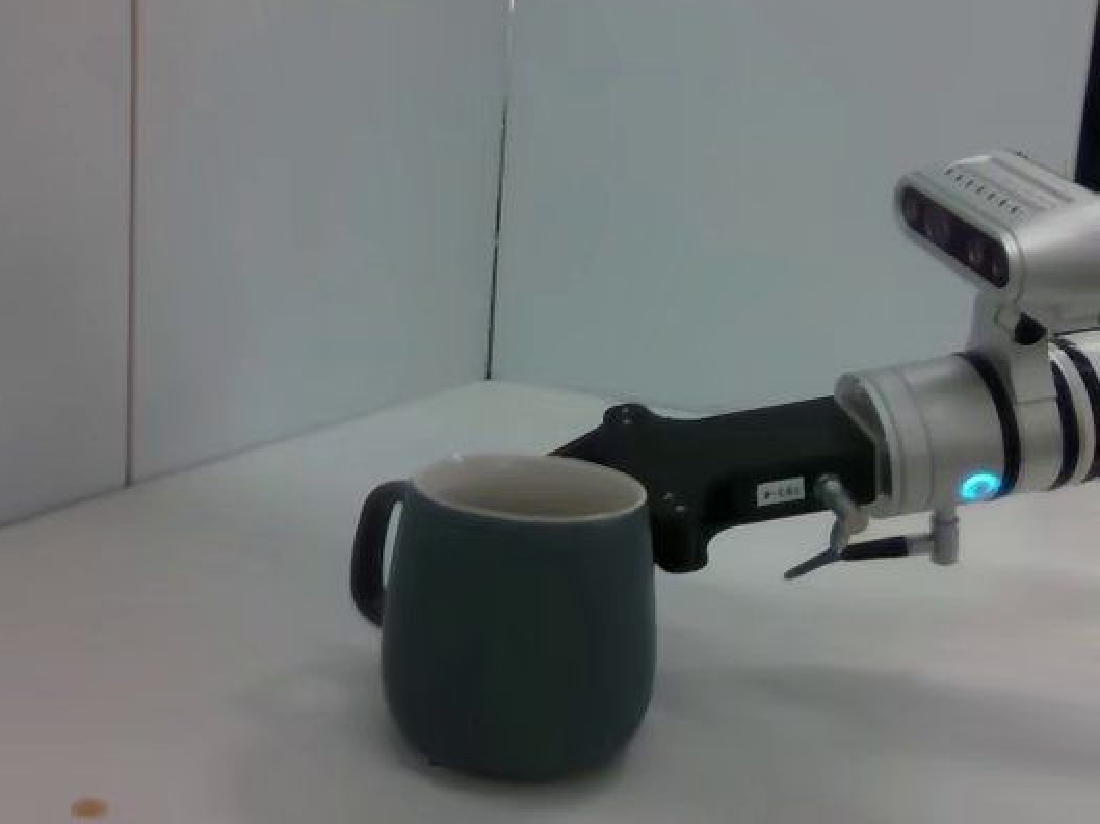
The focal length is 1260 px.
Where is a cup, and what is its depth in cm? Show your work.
Pixel: (518, 625)
Edges: (504, 454), (504, 781)
Size in pixels = 781 - 454 = 327 px
Physical size ~ 10.9 cm
Distance from the camera = focal length * physical size / size in pixels = 1260 * 10.9 / 327 = 42.0 cm
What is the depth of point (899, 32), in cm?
80.2
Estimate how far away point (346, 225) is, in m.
0.802
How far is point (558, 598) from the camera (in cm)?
38.8
